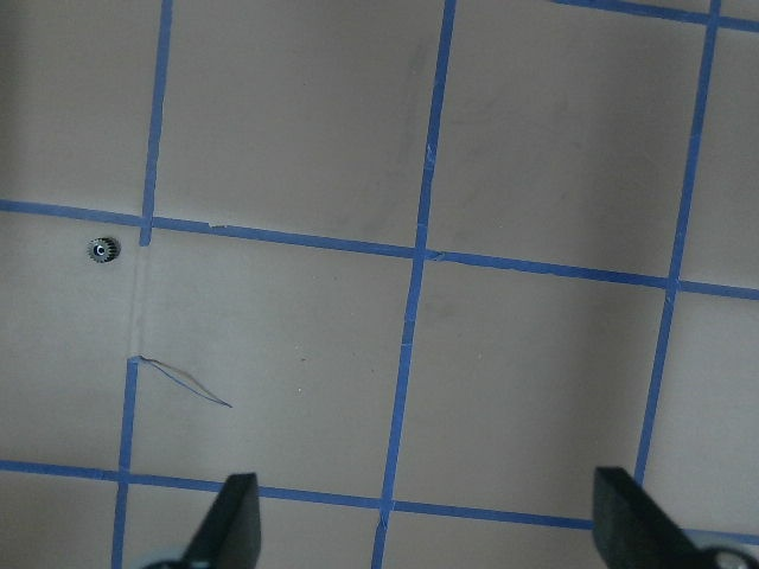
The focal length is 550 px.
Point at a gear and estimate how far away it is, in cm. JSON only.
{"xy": [103, 249], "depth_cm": 49.0}
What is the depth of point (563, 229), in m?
0.504
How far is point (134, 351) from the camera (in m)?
0.503
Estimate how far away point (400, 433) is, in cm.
51.9
